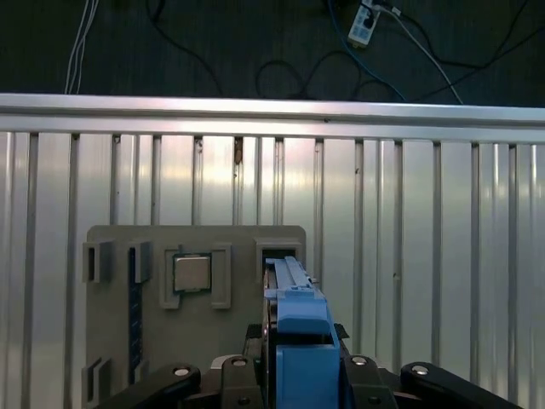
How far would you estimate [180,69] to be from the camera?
1.180 metres

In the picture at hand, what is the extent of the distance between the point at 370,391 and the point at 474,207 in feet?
1.012

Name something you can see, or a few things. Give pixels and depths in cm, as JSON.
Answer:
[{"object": "processor chip", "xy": [193, 273], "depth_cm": 31.1}, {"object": "blue side rail", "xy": [300, 336], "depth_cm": 11.9}]

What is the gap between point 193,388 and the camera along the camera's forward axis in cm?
10.7

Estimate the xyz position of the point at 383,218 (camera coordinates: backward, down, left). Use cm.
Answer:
(-33.6, 0.9, -11.2)

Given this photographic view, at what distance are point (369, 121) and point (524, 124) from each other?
16.4 centimetres

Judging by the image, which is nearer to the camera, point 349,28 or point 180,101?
point 180,101

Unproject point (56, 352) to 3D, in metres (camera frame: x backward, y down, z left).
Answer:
(-0.321, 0.137, 0.206)

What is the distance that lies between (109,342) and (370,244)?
26.7cm

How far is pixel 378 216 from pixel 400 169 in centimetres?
5.3

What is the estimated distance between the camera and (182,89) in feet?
3.865

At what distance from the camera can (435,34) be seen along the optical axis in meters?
1.214

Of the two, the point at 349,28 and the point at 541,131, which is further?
the point at 349,28

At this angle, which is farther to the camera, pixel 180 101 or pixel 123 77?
pixel 123 77

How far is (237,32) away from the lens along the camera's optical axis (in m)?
1.189

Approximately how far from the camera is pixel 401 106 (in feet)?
1.109

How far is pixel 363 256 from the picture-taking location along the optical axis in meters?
0.334

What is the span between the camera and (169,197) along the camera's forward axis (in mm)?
329
